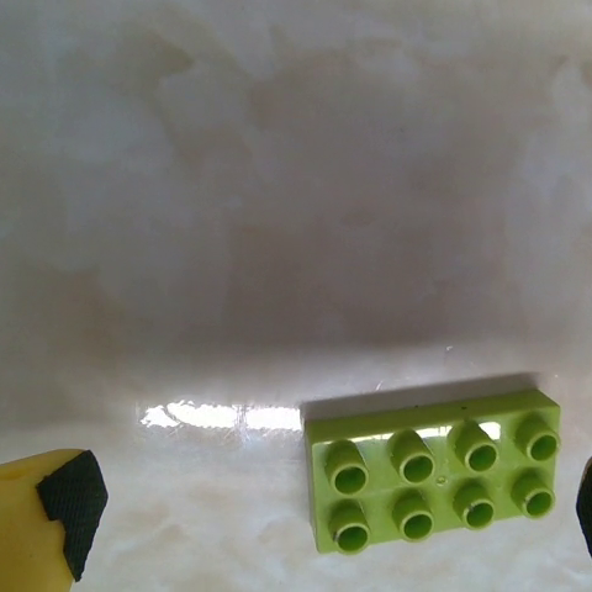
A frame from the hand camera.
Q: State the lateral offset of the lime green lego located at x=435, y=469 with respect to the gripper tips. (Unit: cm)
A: right: 2.2
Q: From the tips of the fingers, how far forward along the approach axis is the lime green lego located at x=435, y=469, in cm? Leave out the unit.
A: 1.4
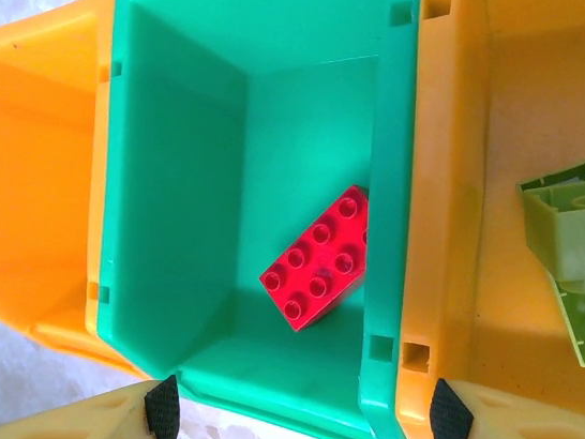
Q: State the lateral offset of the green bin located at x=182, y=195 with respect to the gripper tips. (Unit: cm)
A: left: 5.4
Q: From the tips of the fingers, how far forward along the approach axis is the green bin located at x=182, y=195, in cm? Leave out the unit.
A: 11.2
